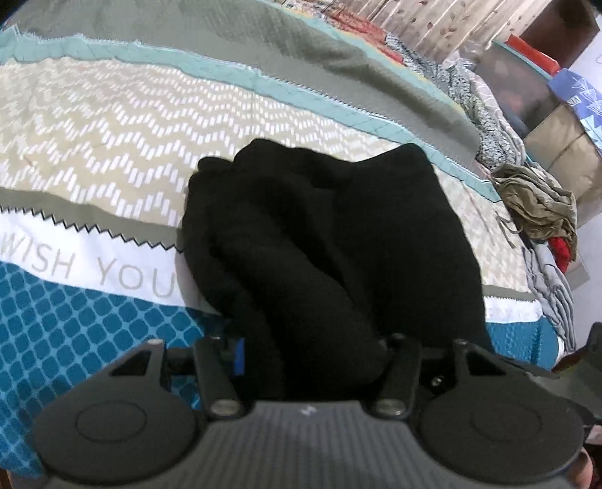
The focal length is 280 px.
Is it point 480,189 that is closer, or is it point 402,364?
point 402,364

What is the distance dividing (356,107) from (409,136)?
0.394 feet

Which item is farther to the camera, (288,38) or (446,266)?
(288,38)

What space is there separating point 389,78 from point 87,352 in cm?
69.7

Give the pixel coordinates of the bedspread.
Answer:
(112,124)

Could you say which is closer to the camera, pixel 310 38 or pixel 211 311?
pixel 211 311

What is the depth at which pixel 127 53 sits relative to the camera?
258mm

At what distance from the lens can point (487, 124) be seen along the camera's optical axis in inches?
30.15

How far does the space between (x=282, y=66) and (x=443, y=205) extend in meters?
0.443

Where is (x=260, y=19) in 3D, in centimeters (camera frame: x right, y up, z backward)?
(-9.7, 47.9, -40.4)

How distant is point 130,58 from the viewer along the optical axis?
0.256 metres

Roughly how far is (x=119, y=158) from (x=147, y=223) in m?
0.072

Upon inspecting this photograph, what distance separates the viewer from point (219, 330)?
0.502 ft

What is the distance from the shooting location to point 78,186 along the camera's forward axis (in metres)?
0.145

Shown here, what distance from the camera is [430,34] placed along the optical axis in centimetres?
94.6

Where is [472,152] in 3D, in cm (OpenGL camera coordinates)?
(49.1, 31.5, -69.1)

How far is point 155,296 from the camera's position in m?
0.144

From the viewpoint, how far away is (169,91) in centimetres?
25.2
